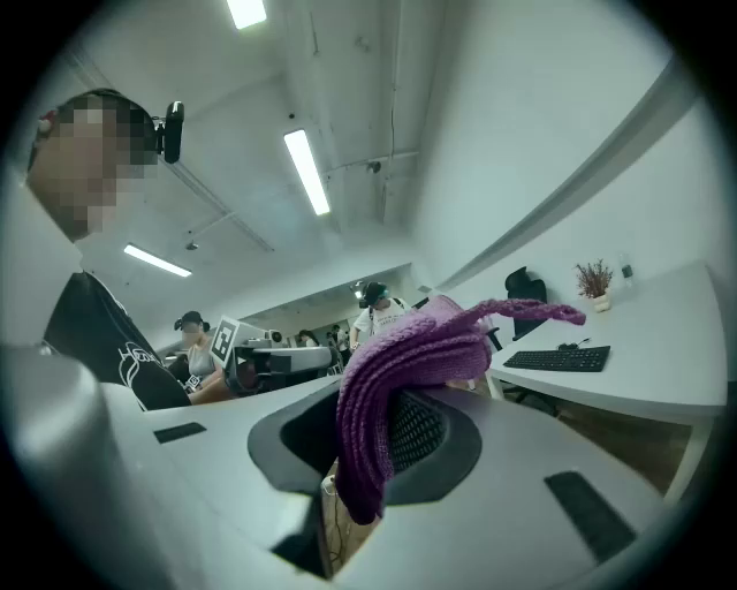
- Checking: how far is the cloth at column 403, row 375 from my camera right now (feet)? Digits only.
= 0.3
- Checking: how far is the point at column 310, row 212 from my camera right now (feet)? Digits only.
= 9.1
- Checking: how far is the point at column 336, row 315 from my camera right now (feet)? Digits only.
= 14.0
- Checking: how far is the point at column 243, row 180 from my camera right now (feet)? Digits only.
= 5.5
- Checking: how far is the point at column 468, row 255 from my camera right now (feet)? Digits only.
= 6.1
- Checking: how far is the point at column 256, row 148 from my camera right now (feet)? Digits only.
= 4.6
- How far is the point at column 445, row 285 from me, looking through this camera (feet)? Digits only.
= 9.3
- Depth to the point at column 235, row 288, please. Use feet. Digits only.
= 10.5
